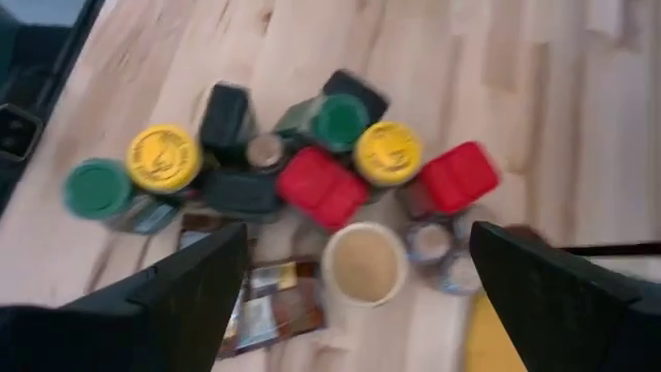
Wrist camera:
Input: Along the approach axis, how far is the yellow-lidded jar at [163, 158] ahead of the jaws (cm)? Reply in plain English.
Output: Along the gripper's pointing direction, the yellow-lidded jar at [163, 158] lies ahead of the fingertips by 13.5 cm.
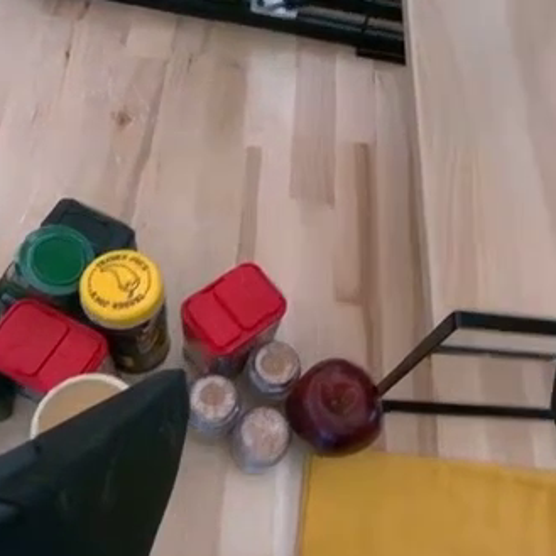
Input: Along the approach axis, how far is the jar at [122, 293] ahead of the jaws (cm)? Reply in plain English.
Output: Along the gripper's pointing direction, the jar at [122, 293] lies ahead of the fingertips by 21.5 cm.
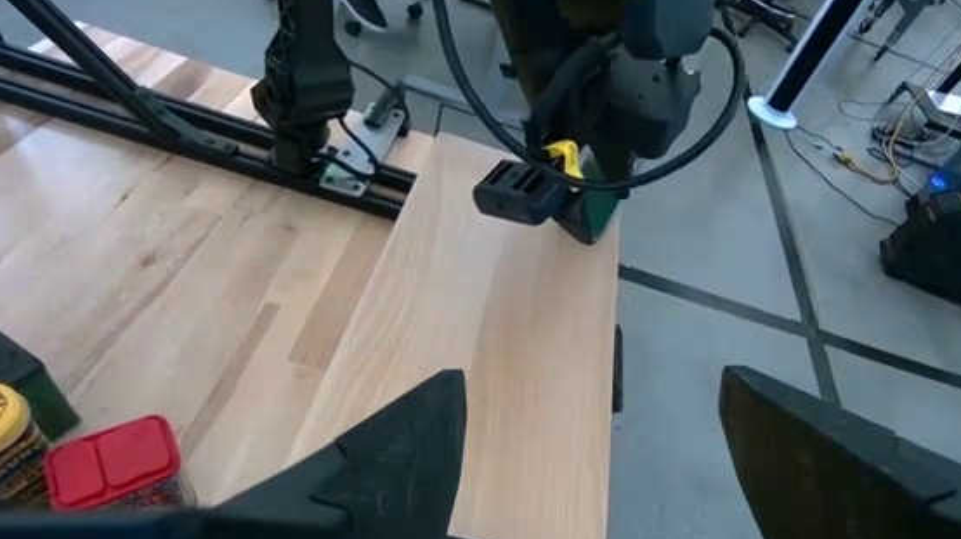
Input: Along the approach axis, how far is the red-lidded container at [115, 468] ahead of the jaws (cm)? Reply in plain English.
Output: Along the gripper's pointing direction, the red-lidded container at [115, 468] lies ahead of the fingertips by 19.5 cm.
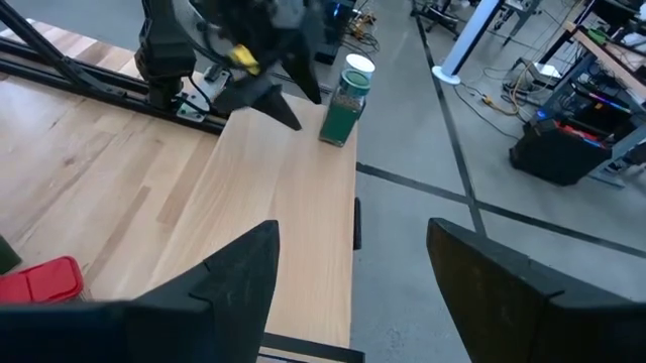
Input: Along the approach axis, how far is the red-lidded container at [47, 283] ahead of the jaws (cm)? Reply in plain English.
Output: Along the gripper's pointing direction, the red-lidded container at [47, 283] lies ahead of the fingertips by 17.5 cm.
